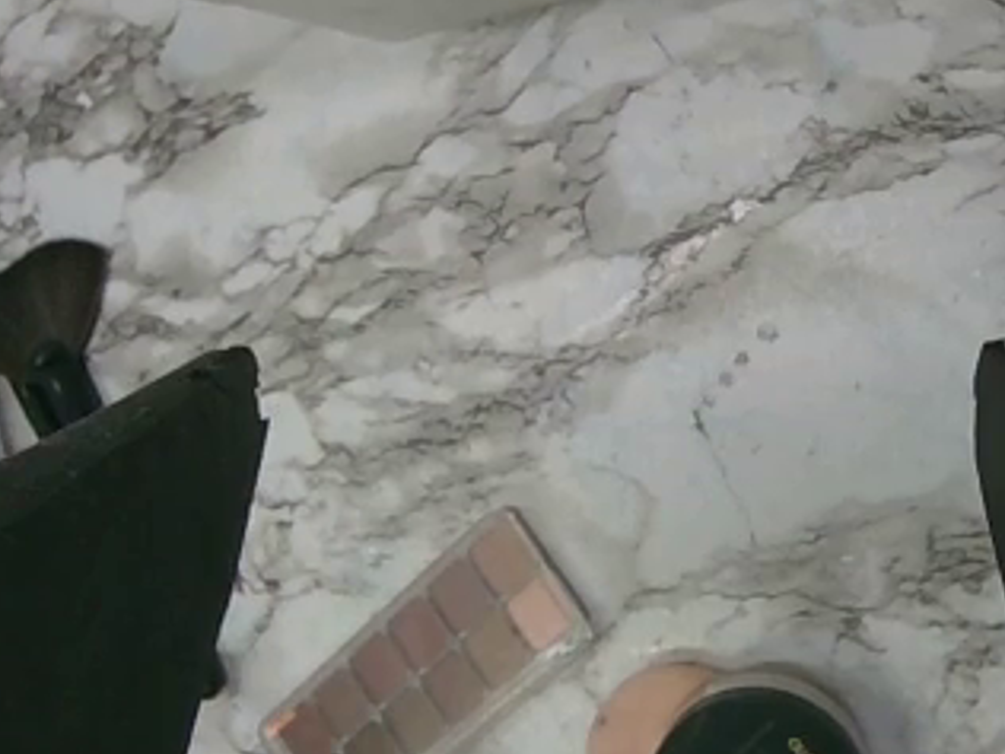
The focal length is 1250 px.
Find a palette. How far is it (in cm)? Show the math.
Position in the image: (430, 672)
Edges: (372, 617), (472, 741)
Apparent size = √((472 − 372)² + (741 − 617)²) = 159 px
Actual size ≈ 5.2 cm
Distance = focal length × actual size ÷ apparent size = 1250 × 5.2 ÷ 159 = 40.9 cm
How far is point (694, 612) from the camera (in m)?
0.38
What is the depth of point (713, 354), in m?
0.38
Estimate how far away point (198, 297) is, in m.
0.46
